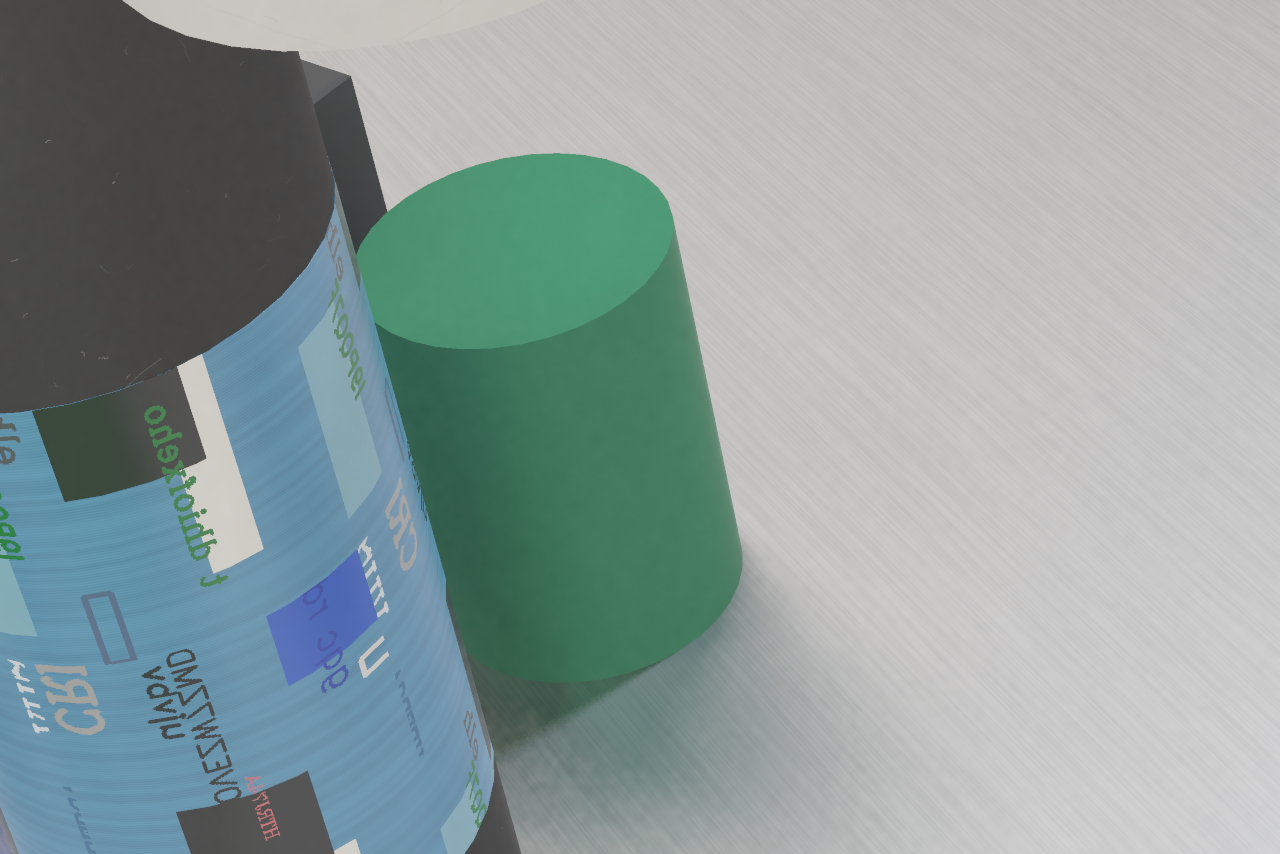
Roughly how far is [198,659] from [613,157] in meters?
0.29

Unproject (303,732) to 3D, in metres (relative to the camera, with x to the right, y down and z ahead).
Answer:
(-0.048, 0.044, 0.507)

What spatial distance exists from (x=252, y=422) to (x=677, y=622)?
0.17 metres

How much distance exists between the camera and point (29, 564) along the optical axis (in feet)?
1.58

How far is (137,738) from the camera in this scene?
0.50 metres

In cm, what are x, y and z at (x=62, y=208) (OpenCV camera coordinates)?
(-7.2, -2.7, 44.6)

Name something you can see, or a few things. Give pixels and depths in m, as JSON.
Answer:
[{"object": "cylinder", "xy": [556, 413], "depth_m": 0.593}]

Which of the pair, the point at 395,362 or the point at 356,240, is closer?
the point at 395,362

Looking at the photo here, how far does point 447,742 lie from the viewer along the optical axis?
53.3 cm

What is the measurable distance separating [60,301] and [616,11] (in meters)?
0.36

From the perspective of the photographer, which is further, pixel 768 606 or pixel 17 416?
pixel 768 606

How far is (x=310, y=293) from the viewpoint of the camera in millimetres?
480

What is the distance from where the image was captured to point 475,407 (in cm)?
59.3

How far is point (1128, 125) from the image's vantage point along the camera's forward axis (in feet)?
2.41

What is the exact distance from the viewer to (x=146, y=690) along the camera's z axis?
0.49 metres

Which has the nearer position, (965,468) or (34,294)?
(34,294)

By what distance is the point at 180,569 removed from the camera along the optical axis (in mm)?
482

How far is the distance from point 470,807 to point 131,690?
0.07m
